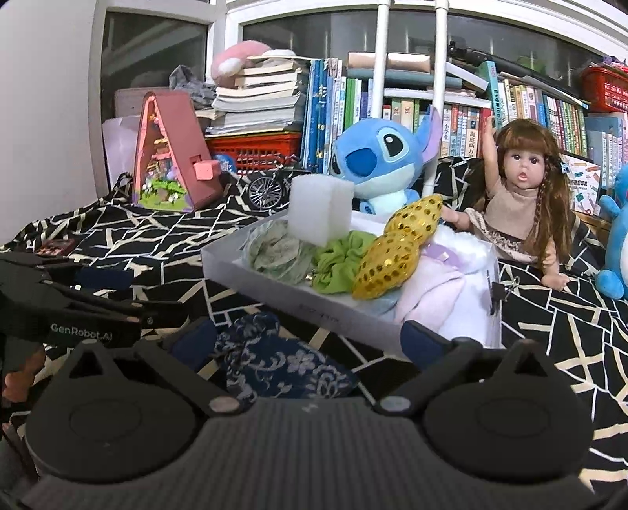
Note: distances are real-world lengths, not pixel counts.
From the spot at pixel (400, 154) to the spot at pixel (320, 325) it is 265 mm.
From the spot at pixel (536, 231) to the spot at pixel (425, 117) it is 246 mm.
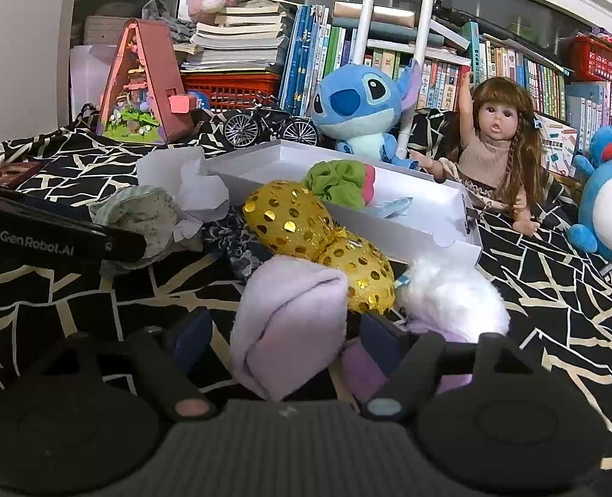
From the spot at pixel (203, 130) to the spot at pixel (457, 348) it is 648 mm.
From the spot at pixel (405, 17) to the spot at pixel (49, 330) it is 698 mm.
